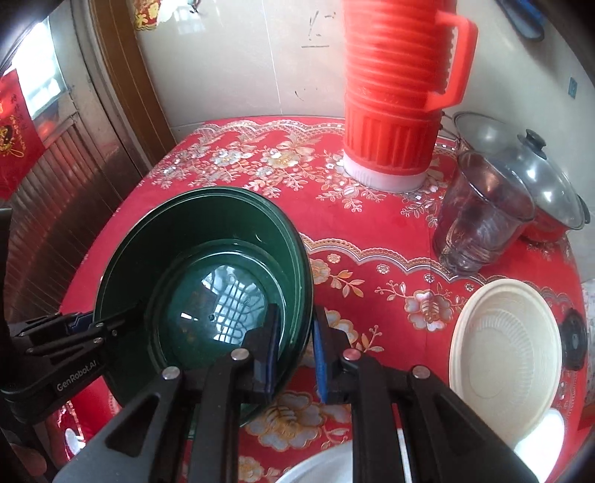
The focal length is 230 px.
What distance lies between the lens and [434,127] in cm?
19.7

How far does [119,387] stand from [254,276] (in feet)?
0.456

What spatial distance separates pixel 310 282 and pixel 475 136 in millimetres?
349

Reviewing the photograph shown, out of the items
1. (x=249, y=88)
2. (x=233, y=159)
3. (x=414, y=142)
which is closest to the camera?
(x=414, y=142)

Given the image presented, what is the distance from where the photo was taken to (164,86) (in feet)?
1.377

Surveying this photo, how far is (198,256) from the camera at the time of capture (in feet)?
0.644

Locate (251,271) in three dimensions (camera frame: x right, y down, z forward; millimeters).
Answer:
(-34, 16, 182)

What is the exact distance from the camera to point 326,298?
0.202m

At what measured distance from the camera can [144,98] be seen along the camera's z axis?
0.421 m

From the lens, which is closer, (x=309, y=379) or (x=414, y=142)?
(x=309, y=379)

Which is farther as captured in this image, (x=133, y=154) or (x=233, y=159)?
(x=133, y=154)

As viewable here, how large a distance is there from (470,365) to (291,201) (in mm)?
266

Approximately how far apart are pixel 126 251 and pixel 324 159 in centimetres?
28.1

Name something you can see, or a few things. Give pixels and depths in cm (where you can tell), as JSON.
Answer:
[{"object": "clear glass pitcher", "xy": [479, 223]}, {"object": "cream ribbed bowl", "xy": [505, 357]}, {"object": "tall orange thermos jug", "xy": [394, 97], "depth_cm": 17.2}, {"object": "table", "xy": [371, 238], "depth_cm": 23.2}, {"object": "glass lid", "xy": [550, 193]}, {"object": "green bowl", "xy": [208, 267], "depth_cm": 19.2}]

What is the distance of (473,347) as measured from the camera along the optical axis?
0.150m

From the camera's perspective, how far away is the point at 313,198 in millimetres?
273

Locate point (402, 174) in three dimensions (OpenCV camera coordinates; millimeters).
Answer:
(129, -93, 242)

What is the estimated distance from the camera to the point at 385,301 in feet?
0.631
